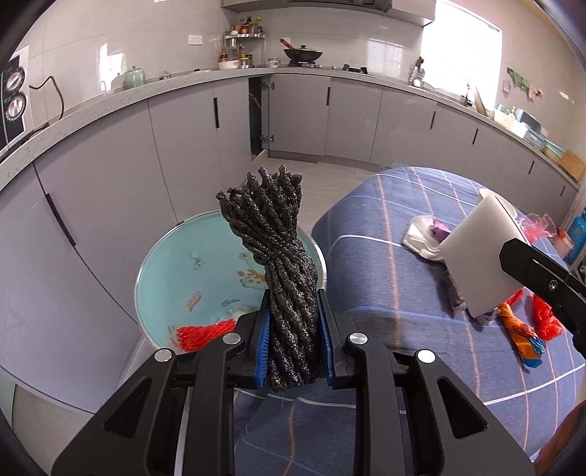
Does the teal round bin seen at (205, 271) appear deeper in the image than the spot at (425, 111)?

No

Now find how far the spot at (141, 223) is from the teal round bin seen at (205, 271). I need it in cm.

About 43.7 cm

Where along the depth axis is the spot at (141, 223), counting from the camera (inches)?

About 23.7 in

